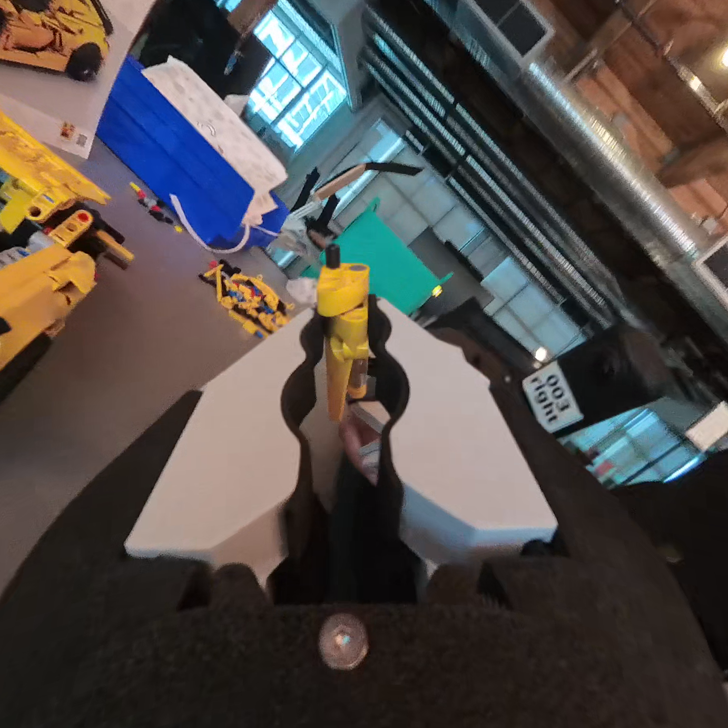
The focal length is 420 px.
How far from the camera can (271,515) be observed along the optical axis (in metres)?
0.069

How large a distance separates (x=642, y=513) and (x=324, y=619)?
413 millimetres

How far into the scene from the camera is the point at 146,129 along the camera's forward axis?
1.740 feet

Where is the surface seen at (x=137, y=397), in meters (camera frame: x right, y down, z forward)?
(-0.132, 0.020, 0.243)

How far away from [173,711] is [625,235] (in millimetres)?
5703

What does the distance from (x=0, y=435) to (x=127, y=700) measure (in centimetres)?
16.8

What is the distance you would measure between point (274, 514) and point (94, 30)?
51.8 centimetres

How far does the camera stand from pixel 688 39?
2.865m

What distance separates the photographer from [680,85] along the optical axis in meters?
3.152

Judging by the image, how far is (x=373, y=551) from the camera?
0.936 ft

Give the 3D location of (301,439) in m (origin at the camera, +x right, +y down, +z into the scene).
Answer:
(-0.012, 0.015, 0.083)

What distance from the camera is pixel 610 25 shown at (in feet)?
9.343

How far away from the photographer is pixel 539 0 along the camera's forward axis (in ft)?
11.242

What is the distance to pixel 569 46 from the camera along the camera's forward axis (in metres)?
3.490

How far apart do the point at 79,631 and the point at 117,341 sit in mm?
248

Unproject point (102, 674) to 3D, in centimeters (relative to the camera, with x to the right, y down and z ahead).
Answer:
(-2.9, 3.4, 4.7)

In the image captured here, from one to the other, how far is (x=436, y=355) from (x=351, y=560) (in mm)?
205

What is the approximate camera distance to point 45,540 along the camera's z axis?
2.53 inches
